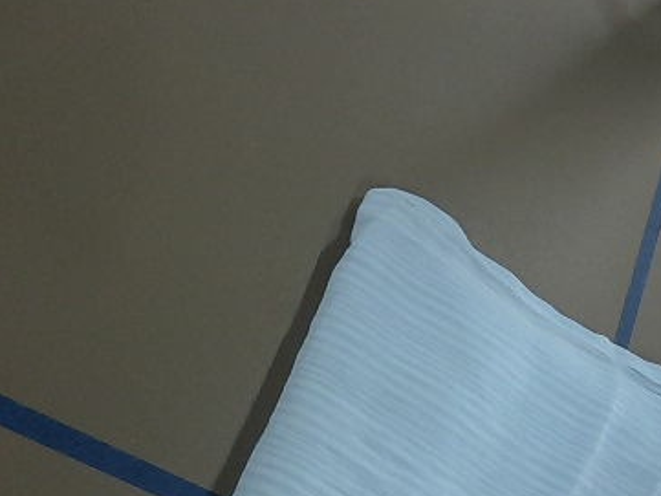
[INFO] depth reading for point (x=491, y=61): 45.6 cm
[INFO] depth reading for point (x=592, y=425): 42.2 cm
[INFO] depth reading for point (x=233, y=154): 37.9 cm
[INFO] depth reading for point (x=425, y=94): 43.1 cm
